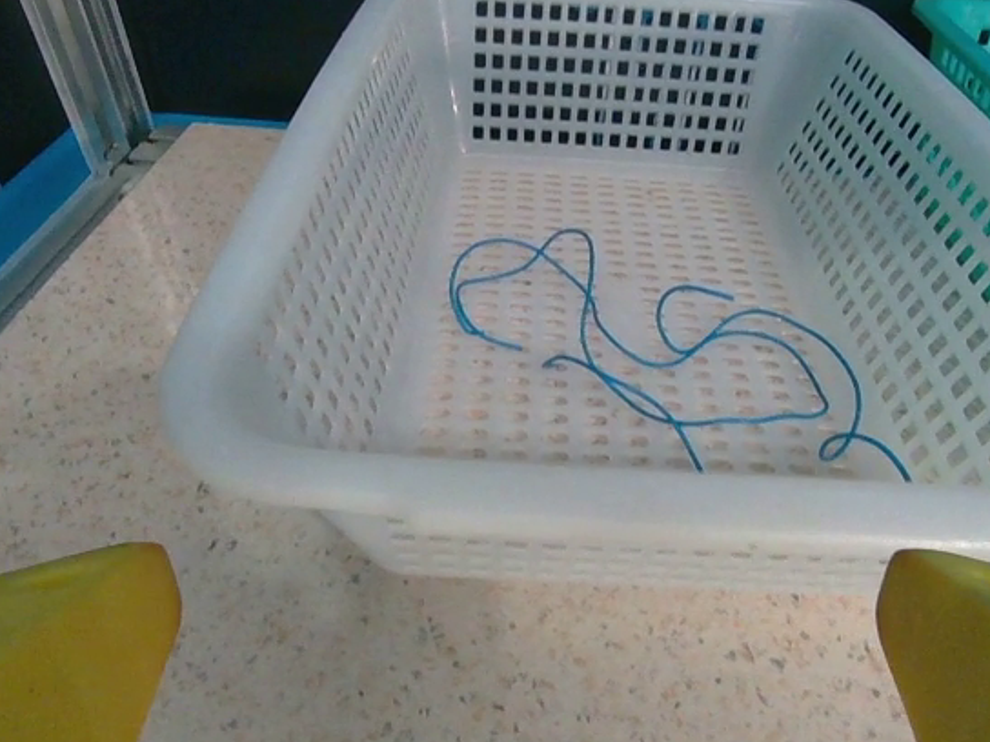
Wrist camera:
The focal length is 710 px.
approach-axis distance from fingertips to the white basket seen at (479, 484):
0.045 metres
